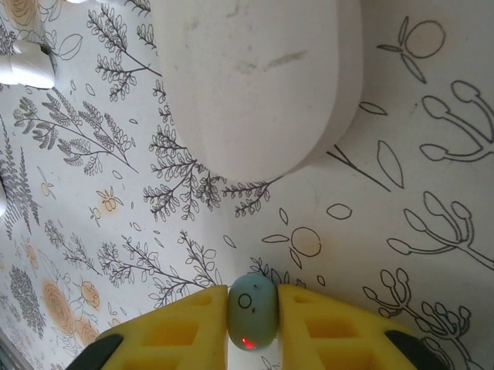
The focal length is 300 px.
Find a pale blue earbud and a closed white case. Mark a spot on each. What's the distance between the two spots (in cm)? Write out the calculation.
Pale blue earbud: pixel (252, 303), depth ≈ 8.5 cm
Closed white case: pixel (255, 77), depth ≈ 5.3 cm
Gap in the image plane ≈ 5.2 cm
Depth gap = 8.5 - 5.3 = 3.2 cm
Straight-line distance = √(gap in the image plane² + depth gap²) = √(5.2² + 3.2²) = 6.1 cm
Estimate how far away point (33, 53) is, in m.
0.131
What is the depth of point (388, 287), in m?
0.074
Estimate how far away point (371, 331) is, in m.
0.063
